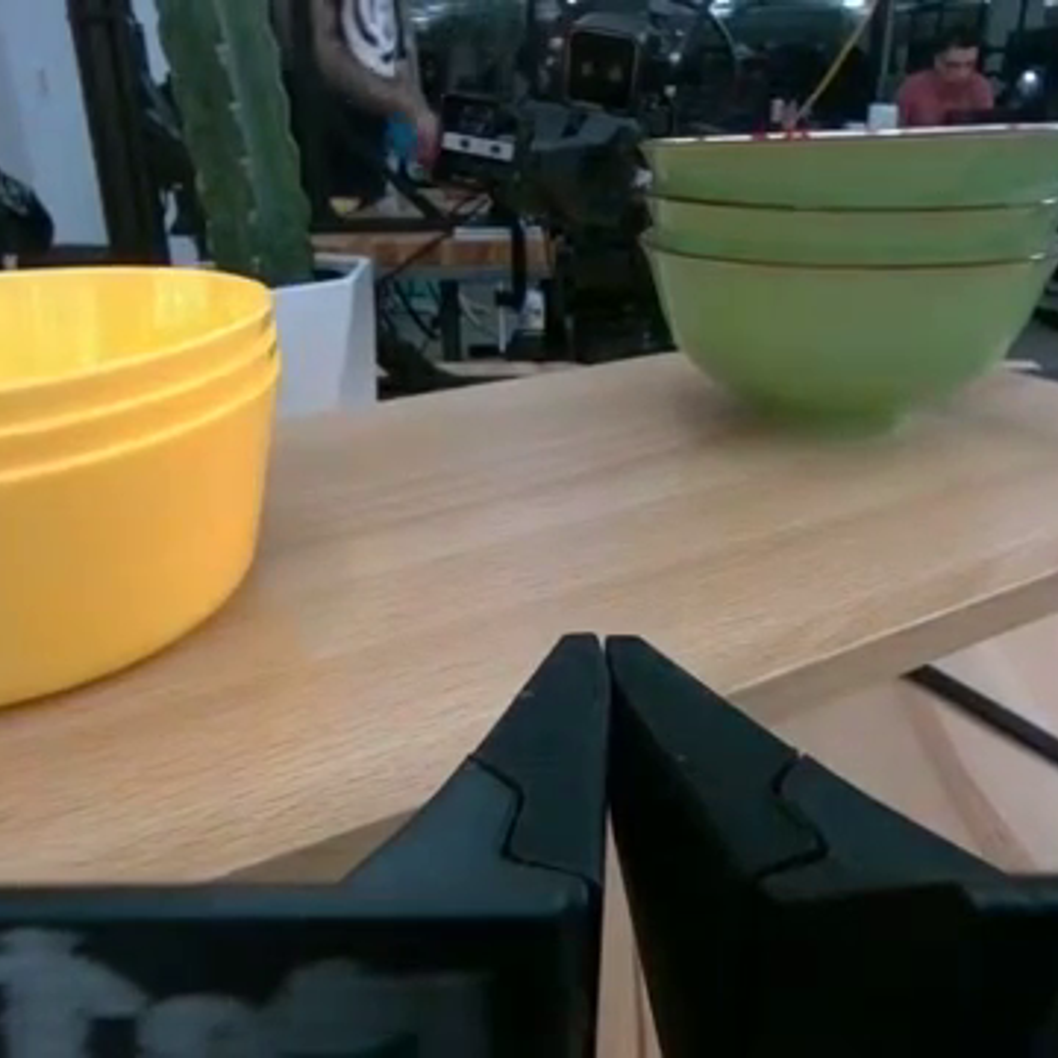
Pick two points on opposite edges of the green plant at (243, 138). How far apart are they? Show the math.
Real size ≈ 6.0 cm
Edge pixels: (191, 150), (288, 129)
Size in the image = sqrt((288 - 191)^2 + (150 - 129)^2) = 99 px
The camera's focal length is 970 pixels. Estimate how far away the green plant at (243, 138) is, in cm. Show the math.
Depth = focal length * real size / size in the image = 970 * 6.0 / 99 = 58.8 cm
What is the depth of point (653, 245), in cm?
26.6
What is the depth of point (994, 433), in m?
0.281
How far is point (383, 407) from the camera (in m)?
0.320
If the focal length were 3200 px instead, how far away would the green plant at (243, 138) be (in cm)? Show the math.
Depth = focal length * real size / size in the image = 3200 * 6.0 / 99 = 193.9 cm
